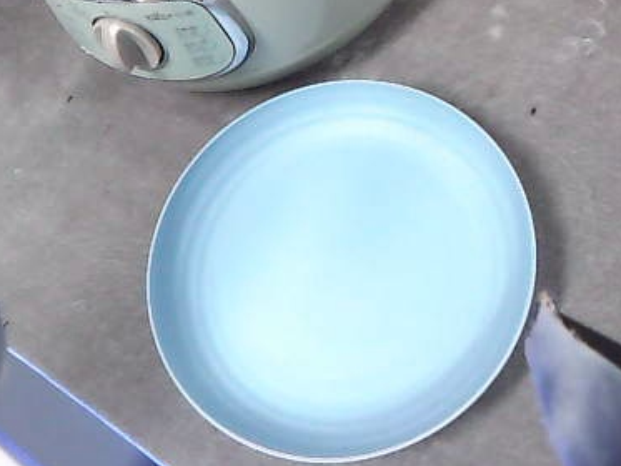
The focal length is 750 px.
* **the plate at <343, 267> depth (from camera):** 0.40 m
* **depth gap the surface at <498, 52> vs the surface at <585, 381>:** 0.30 m
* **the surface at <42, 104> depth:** 0.51 m
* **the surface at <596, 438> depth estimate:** 0.12 m
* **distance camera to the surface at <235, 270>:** 0.42 m
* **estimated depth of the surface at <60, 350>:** 0.44 m
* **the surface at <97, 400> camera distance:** 0.42 m
